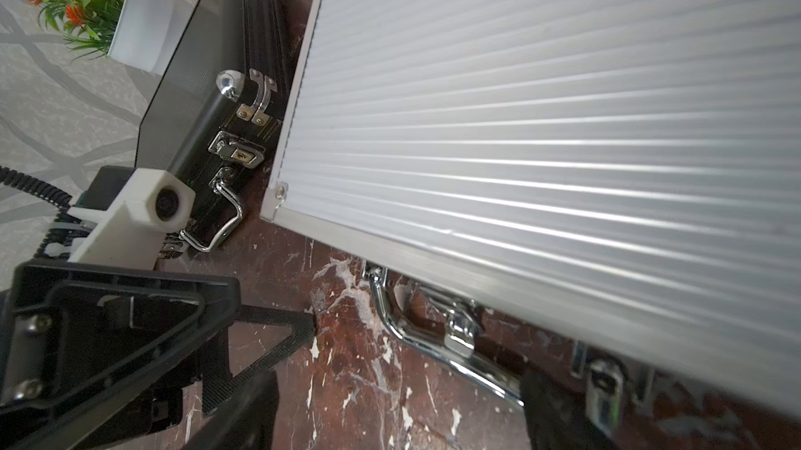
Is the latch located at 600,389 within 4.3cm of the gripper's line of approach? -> No.
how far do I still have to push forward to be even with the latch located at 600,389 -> Approximately 0.006m.
